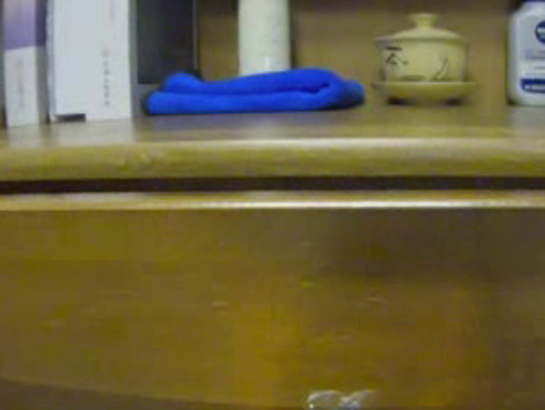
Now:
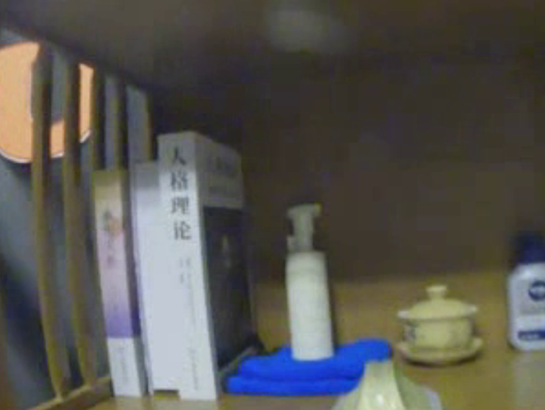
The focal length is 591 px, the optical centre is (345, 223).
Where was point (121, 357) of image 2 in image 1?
[19, 74]
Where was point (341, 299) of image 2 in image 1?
[304, 29]
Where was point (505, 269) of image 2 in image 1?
[506, 11]
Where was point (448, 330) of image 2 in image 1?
[438, 55]
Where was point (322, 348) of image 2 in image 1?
[277, 67]
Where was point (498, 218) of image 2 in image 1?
out of view
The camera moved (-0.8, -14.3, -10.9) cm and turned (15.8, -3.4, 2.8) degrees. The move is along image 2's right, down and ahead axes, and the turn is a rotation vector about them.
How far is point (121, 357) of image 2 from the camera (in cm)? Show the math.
Match in image 1: (19, 74)
Lens distortion: too large to triangulate
Estimated depth ~ 50.8 cm
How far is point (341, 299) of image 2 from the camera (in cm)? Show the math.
Match in image 1: (304, 29)
Lens distortion: too large to triangulate
Estimated depth ~ 65.6 cm
